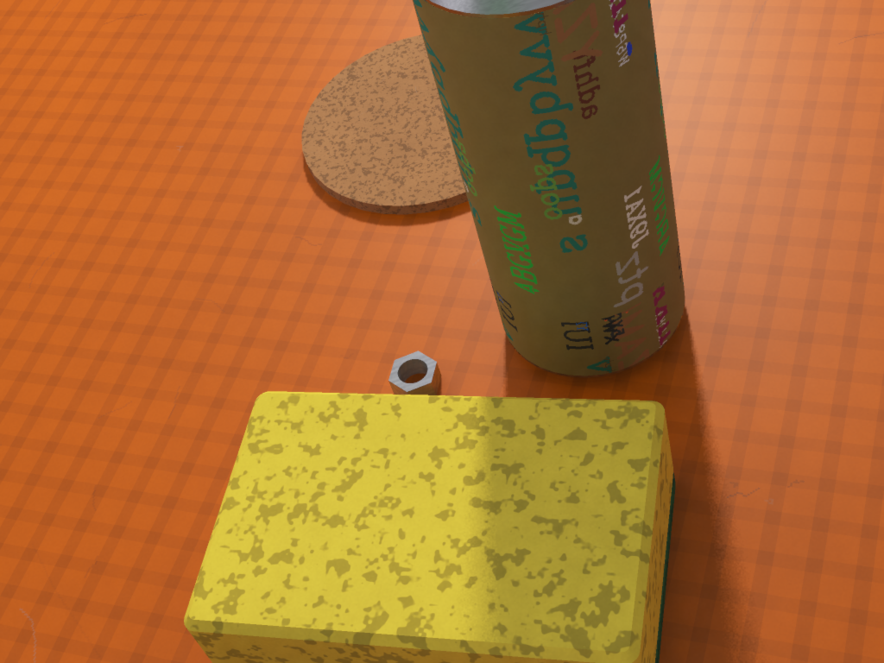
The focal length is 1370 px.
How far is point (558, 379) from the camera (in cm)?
38.7
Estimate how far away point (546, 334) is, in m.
0.37
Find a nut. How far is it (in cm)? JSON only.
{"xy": [413, 368], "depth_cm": 39.8}
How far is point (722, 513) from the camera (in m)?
0.35
